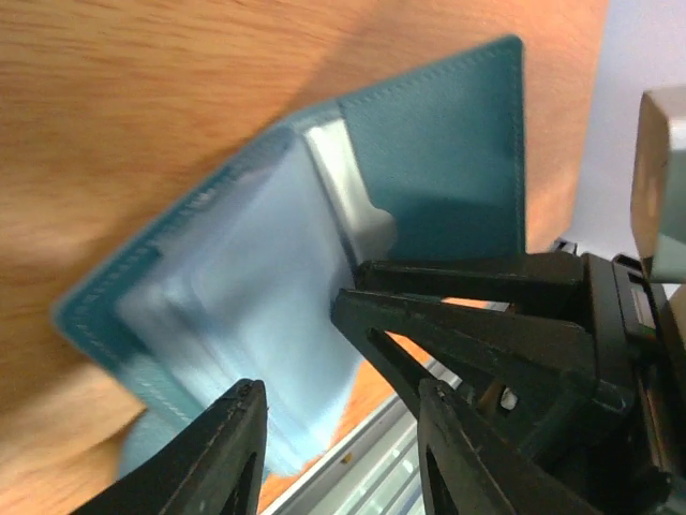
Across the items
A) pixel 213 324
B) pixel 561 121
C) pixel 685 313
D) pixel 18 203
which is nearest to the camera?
pixel 18 203

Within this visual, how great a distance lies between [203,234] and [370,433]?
189 millimetres

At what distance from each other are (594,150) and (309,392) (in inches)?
21.36

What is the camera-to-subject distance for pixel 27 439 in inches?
3.63

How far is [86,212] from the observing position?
0.093 meters

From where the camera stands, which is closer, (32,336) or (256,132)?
(32,336)

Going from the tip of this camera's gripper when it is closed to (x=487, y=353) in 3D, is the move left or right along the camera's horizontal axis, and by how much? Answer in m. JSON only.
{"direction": "right", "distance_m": 0.040}

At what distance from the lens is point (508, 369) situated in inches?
4.44

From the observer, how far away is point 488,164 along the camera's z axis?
0.467 feet

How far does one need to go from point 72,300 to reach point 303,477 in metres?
0.159

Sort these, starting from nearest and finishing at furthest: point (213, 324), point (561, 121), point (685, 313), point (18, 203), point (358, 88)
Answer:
1. point (18, 203)
2. point (213, 324)
3. point (685, 313)
4. point (358, 88)
5. point (561, 121)

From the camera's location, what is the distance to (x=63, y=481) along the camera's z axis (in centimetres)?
10.0

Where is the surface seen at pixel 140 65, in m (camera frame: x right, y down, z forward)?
(-0.045, -0.043, 0.095)

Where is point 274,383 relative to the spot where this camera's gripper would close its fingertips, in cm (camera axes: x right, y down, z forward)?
(-2.0, 0.5, 3.2)

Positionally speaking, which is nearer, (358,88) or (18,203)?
(18,203)

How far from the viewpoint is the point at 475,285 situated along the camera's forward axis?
0.146 m

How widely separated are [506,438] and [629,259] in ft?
0.282

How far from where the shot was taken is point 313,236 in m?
0.136

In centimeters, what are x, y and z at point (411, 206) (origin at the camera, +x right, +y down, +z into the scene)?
(2.6, -1.8, 15.5)

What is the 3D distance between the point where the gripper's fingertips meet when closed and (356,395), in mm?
112

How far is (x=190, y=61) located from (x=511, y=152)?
102mm

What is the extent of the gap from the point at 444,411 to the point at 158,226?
79 millimetres

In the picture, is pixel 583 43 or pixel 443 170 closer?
pixel 443 170

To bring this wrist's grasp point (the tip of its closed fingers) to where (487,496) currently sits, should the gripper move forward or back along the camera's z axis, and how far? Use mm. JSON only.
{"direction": "back", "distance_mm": 38}

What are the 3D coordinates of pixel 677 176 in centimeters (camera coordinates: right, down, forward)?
(7.6, -1.7, 9.3)

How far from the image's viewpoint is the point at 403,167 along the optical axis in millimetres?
145

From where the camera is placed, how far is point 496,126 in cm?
13.5
